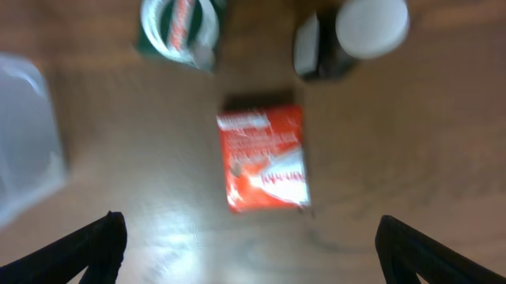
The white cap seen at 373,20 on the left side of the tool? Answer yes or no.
no
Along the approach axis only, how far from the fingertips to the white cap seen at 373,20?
approximately 0.07 meters
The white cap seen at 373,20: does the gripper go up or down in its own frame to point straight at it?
up
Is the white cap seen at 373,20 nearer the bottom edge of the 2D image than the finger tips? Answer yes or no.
no
